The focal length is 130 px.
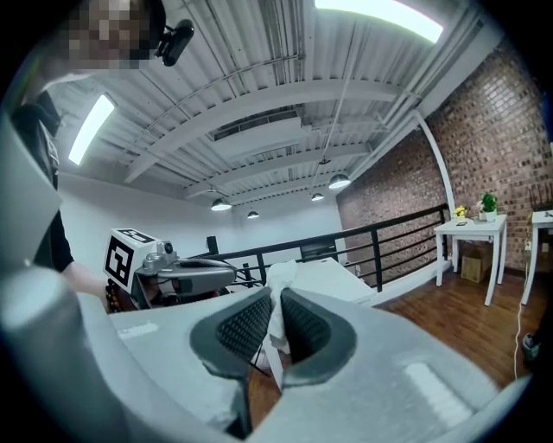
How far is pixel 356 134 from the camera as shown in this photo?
2544mm

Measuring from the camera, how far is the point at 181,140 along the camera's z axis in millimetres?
1489

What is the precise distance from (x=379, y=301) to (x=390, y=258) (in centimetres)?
264.9

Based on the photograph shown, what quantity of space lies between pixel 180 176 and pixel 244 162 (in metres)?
1.790

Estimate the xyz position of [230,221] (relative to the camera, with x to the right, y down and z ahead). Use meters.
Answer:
(-2.284, -0.067, 6.301)

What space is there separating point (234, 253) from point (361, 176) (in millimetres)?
4477

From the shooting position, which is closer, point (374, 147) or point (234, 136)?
point (234, 136)

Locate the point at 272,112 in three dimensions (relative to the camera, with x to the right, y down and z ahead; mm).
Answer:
(-55, -1804, 1775)

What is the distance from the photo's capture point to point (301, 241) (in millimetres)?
1477

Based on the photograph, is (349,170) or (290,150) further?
(349,170)

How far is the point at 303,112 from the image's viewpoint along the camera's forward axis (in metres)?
1.841

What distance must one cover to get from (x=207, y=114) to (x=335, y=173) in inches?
191.40

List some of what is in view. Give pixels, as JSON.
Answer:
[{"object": "tissue", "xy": [279, 289]}]

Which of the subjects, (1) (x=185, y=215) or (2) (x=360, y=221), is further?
(2) (x=360, y=221)

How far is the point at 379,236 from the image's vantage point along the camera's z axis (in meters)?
3.383

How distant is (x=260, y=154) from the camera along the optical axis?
9.719ft

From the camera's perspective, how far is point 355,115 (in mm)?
1870

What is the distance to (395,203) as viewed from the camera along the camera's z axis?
2.501 meters
